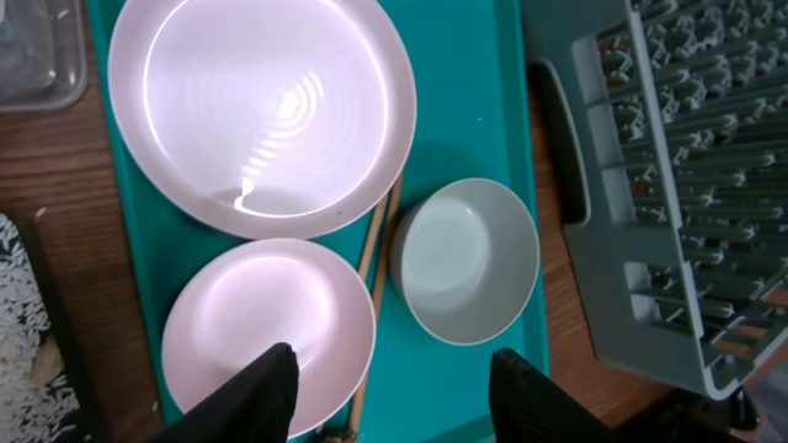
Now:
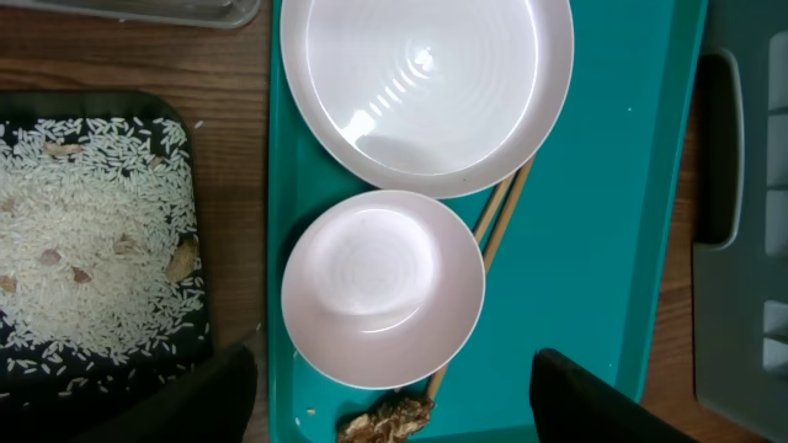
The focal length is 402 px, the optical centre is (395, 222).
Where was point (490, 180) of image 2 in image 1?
[364, 207]
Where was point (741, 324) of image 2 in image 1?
[613, 286]
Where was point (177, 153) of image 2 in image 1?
[20, 247]
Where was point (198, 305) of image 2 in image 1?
[77, 403]
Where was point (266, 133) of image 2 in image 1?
[123, 207]
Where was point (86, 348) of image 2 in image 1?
out of view
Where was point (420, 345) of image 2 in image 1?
[328, 381]
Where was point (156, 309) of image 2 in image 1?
[25, 421]
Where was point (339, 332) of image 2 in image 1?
hidden
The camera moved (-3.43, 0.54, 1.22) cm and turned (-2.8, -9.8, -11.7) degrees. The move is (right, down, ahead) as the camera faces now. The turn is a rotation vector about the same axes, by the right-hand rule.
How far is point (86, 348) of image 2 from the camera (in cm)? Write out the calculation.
In image 1: out of view, so can't triangulate
Depth by eye ≈ 23.8 cm
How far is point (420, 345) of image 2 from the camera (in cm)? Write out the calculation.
In image 1: (328, 381)
Lens distortion: small
With the camera's turn undone = (328, 381) rotated by (2.8, 9.8, 11.7) degrees = (370, 347)
Shift in x = 370 - 420 = -50 px
Pixels from centre = 370 - 395 = -25 px
Depth = (focal length · move right - pixels from centre · move ahead) / shift = (402 · (-3.43) - (-25) · 1.22) / (-50) = (-1378.86 - (-30.5)) / (-50) = -1348.36 / (-50) = 27.0 cm
